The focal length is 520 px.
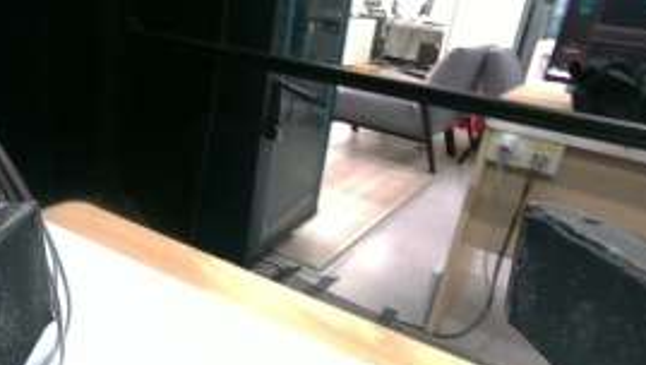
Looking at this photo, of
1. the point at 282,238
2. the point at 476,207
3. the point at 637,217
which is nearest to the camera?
the point at 637,217

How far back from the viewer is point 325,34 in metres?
1.896

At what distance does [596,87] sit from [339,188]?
168.9cm

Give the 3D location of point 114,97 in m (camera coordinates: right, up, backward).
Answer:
(-0.582, 0.239, -1.400)

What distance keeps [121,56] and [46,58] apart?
19.4cm

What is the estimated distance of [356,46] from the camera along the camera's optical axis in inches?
184.84

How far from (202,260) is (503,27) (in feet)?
14.849

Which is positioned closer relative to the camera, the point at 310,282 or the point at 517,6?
the point at 310,282

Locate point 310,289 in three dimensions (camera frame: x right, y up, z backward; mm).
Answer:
(-48, -385, -1875)

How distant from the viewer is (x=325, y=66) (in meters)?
1.207

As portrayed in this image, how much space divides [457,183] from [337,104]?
942 mm

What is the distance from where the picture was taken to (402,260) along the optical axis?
2.214 metres

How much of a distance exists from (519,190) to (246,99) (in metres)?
0.806

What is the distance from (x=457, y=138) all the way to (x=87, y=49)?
3.057 metres

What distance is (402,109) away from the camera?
349.7 centimetres

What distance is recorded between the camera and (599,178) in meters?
1.429

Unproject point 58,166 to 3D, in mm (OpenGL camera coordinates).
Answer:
(-749, 46, -1395)

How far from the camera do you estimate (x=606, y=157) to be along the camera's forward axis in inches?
55.54

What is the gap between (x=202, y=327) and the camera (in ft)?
1.485

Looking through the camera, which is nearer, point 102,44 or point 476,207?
point 102,44

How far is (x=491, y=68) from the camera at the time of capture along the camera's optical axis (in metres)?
3.573

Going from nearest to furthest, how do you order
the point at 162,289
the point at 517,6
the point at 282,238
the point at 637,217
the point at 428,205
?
the point at 162,289 < the point at 637,217 < the point at 282,238 < the point at 428,205 < the point at 517,6
